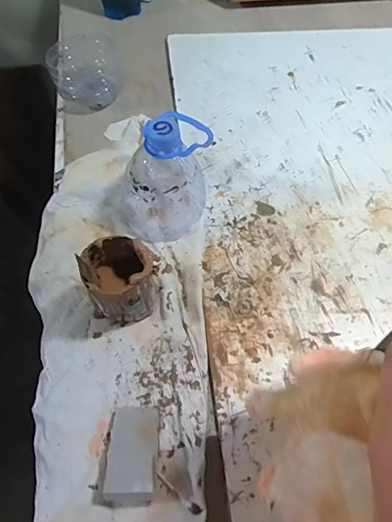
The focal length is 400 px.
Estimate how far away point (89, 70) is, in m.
0.574
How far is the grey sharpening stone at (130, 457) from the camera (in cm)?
33.5
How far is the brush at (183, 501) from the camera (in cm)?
32.7
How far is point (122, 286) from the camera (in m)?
0.360
